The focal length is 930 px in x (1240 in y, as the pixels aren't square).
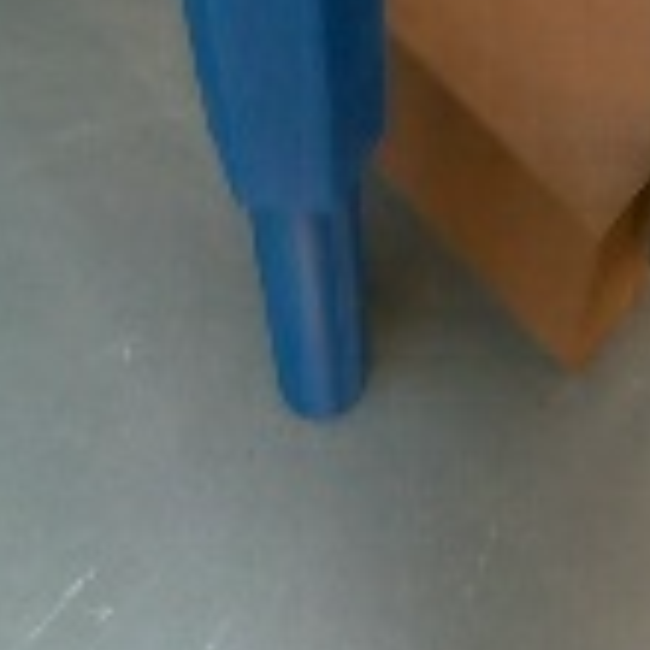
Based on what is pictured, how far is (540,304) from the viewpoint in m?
0.145

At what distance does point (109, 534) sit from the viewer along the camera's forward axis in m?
0.144

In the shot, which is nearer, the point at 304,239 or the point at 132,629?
the point at 304,239

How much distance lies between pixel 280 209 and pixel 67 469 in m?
0.059

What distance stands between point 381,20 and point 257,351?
6.4cm

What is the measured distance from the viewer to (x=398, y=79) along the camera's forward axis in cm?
14.6

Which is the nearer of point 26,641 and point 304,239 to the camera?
point 304,239

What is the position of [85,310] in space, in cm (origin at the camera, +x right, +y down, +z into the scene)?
(-4.0, -0.2, 16.1)

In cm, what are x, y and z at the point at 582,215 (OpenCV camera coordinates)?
(3.6, -1.1, 12.5)

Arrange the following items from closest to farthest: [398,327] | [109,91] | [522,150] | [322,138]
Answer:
1. [322,138]
2. [522,150]
3. [398,327]
4. [109,91]

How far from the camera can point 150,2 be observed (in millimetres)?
189

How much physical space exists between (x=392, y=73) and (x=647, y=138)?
0.134 feet

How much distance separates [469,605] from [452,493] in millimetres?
13

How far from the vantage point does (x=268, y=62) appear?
0.306ft

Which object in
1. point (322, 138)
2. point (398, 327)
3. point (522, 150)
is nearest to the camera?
point (322, 138)

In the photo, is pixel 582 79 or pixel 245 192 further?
pixel 582 79

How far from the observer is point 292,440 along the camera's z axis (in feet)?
0.486

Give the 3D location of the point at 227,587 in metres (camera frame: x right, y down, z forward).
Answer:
(-0.014, 0.028, 0.140)

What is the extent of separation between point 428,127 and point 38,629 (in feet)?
0.262

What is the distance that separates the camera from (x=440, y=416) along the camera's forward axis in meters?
0.148

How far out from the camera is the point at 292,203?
0.355 feet

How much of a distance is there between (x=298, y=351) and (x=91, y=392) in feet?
0.126

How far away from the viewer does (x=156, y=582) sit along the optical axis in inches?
5.54
